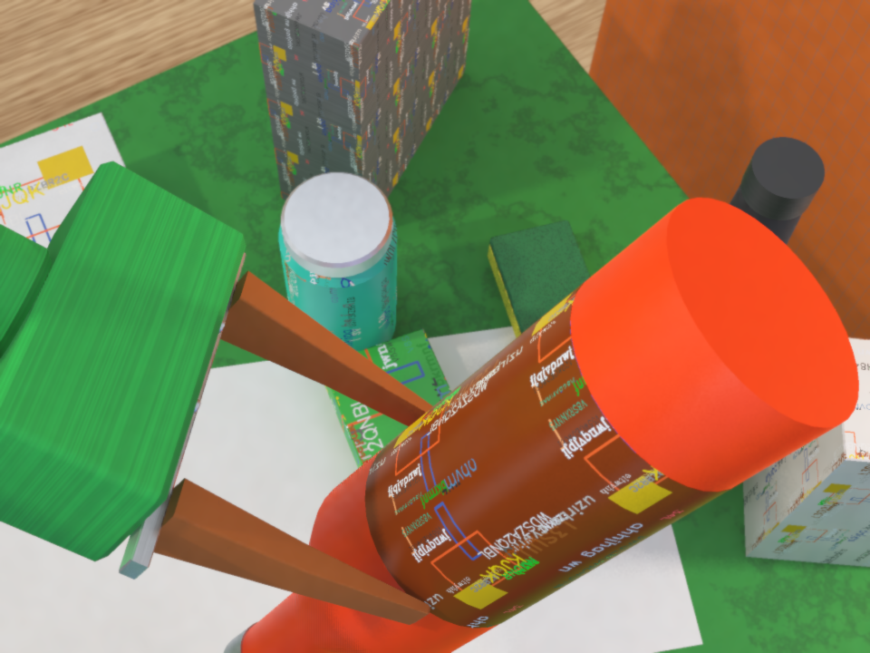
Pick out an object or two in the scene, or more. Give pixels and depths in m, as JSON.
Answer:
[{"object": "bottle", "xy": [584, 436], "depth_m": 0.340}, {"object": "jar", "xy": [342, 257], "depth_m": 0.654}]

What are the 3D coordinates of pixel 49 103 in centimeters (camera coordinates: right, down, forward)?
(-58.0, -33.5, 180.0)

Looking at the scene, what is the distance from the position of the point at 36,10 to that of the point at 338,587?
1.71 metres

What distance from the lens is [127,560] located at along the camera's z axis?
347 millimetres

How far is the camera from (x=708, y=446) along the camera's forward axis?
32.5 centimetres

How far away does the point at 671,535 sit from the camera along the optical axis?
73.1 cm

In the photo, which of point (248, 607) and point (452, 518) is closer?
point (452, 518)

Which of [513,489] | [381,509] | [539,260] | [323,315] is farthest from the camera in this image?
[539,260]

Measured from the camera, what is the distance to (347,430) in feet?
2.38

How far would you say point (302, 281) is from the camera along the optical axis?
0.68 metres

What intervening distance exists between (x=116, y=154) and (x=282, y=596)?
0.971ft

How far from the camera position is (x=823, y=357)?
342mm

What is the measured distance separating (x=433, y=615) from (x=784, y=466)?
1.064 ft

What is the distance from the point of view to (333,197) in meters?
0.67

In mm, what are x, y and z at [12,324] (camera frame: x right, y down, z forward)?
(-124, -1, 352)

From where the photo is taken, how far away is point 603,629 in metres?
0.70

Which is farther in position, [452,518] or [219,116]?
[219,116]

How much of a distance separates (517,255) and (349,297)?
15.0cm
